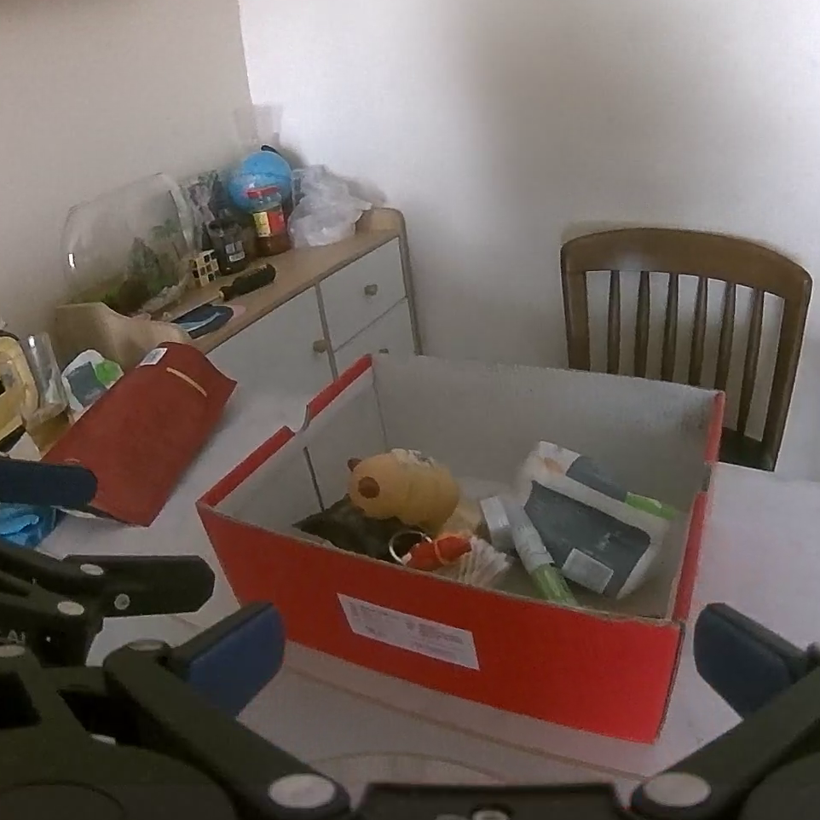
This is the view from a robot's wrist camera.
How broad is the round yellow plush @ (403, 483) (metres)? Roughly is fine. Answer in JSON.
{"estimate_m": 0.04}
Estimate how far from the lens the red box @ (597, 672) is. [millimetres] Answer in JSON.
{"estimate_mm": 282}
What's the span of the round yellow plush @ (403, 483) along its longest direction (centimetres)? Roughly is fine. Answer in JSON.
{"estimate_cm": 7}
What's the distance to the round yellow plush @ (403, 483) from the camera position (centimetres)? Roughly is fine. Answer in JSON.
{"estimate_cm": 39}
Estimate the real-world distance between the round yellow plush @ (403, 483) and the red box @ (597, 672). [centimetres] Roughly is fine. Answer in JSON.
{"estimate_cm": 17}
